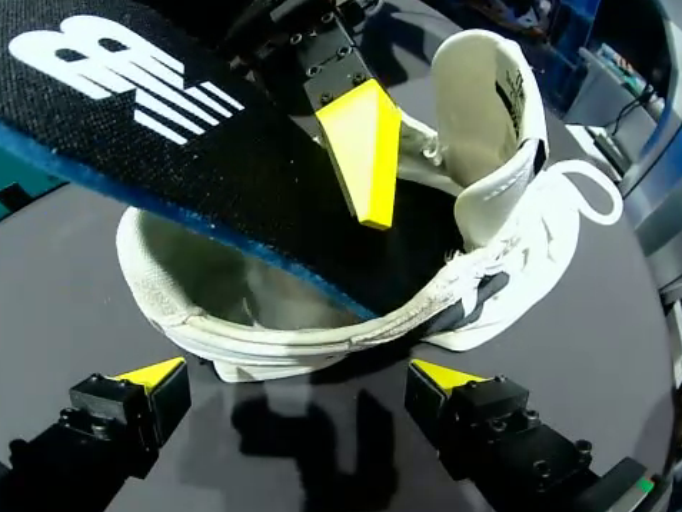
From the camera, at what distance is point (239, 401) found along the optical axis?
170 millimetres

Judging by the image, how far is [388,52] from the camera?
1.172 feet

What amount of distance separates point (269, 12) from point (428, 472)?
0.255 metres

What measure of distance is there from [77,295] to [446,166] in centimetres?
30.1

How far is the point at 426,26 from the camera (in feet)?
1.383

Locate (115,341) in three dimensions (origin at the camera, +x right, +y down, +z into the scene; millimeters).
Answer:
(-172, 67, 179)

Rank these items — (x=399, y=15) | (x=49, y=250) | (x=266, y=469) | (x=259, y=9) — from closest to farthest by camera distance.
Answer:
1. (x=259, y=9)
2. (x=266, y=469)
3. (x=49, y=250)
4. (x=399, y=15)

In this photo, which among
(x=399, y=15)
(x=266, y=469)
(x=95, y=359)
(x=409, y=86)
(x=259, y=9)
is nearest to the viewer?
(x=259, y=9)

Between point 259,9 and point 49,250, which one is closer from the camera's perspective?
point 259,9

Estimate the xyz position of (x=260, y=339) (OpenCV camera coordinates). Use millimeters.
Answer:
(-29, 31, 106)

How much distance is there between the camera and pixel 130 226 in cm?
8.4

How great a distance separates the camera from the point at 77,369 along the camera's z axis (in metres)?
0.165

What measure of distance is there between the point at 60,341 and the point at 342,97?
29.0 cm

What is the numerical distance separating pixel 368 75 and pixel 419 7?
2.153 ft

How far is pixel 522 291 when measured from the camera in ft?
0.525

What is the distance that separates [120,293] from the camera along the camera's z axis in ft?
0.644

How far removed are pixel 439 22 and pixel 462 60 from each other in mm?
556

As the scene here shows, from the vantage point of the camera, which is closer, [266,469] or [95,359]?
[266,469]

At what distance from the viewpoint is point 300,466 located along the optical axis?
153mm

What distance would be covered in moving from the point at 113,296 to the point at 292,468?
19.0 cm

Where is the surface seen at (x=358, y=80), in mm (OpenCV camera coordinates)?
(6, -51, 78)

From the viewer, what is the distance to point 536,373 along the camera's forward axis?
17.8cm
